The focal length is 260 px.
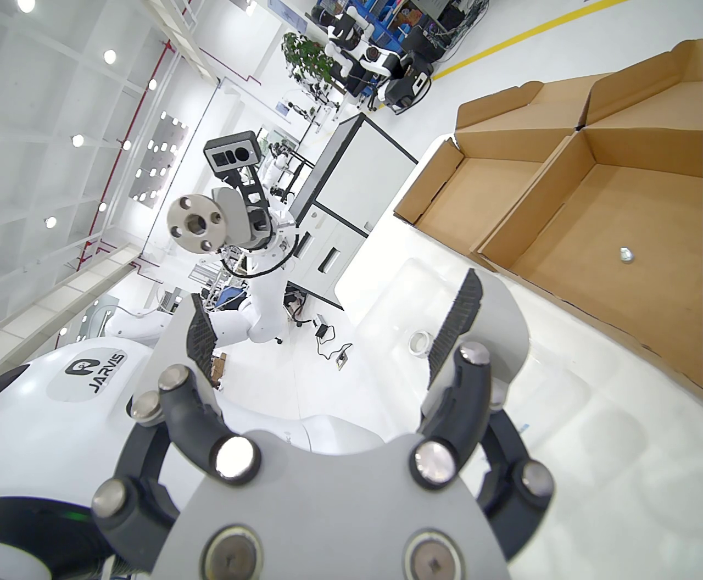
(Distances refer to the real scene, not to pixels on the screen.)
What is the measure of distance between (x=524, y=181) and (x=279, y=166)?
1602mm

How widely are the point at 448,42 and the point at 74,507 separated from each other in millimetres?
4423

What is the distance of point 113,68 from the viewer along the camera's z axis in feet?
11.108

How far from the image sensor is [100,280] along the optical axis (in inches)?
180.85

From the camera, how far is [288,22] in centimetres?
329.9

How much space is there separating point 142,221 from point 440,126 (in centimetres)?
548.6

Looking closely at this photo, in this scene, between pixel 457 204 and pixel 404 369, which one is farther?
pixel 457 204

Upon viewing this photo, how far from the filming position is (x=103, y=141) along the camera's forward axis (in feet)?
12.743

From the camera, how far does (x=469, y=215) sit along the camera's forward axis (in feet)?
1.730

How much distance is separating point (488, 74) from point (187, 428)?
9.620ft

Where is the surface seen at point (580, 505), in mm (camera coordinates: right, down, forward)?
(237, 213, 223)

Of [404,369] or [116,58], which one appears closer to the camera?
[404,369]

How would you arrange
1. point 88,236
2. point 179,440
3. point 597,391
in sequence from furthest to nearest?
point 88,236, point 597,391, point 179,440

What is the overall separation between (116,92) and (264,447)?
221.55 inches

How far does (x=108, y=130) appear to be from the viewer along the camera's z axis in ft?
12.895

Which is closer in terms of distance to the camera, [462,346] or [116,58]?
[462,346]

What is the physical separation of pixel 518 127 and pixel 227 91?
5.029 m

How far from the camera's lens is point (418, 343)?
487 mm

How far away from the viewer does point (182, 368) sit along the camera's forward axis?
0.081 m

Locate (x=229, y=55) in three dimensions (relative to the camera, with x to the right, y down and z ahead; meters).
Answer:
(-1.687, -3.634, 3.996)

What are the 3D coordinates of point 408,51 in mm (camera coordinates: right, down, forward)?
(857, -2739, 2921)

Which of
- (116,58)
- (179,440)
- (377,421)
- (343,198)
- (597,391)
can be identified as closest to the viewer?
(179,440)

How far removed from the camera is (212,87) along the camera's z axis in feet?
13.635
